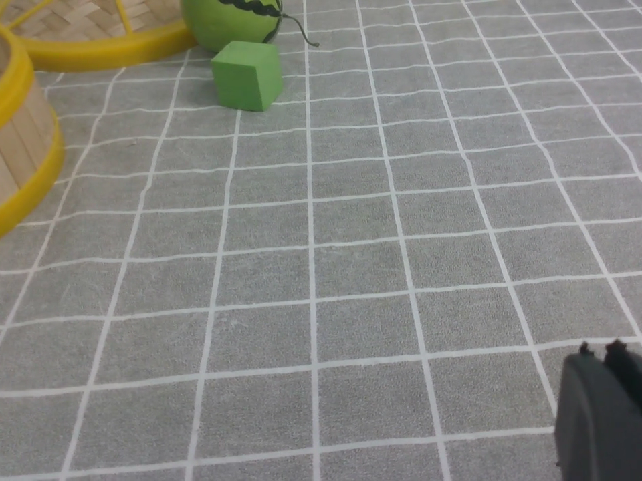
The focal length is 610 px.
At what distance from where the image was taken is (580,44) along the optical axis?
475 mm

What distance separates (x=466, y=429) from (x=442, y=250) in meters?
0.105

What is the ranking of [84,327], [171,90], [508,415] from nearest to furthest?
1. [508,415]
2. [84,327]
3. [171,90]

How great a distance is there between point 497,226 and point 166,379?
18.7 centimetres

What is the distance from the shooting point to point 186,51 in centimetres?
51.1

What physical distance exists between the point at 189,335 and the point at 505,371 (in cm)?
14.5

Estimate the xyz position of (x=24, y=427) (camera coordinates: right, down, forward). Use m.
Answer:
(-0.123, 0.078, 0.260)

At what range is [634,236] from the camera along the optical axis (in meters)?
0.312

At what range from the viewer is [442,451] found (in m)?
0.234

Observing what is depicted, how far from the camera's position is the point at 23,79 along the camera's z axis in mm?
365

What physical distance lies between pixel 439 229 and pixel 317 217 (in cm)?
6.9

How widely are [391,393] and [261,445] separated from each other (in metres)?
0.057

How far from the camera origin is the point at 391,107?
1.397 ft

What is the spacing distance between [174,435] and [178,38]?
14.02 inches

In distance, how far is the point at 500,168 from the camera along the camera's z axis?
0.365 meters

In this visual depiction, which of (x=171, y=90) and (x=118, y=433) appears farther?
(x=171, y=90)

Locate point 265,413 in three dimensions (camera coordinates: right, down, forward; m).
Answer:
(-0.023, 0.072, 0.254)

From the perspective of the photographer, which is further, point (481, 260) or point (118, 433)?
point (481, 260)

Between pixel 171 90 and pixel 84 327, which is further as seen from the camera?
pixel 171 90

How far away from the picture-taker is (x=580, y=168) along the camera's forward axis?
1.178 feet

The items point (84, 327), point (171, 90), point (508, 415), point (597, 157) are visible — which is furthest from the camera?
point (171, 90)

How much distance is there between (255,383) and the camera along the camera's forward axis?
265 mm

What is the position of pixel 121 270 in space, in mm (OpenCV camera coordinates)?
(-104, 16, 325)
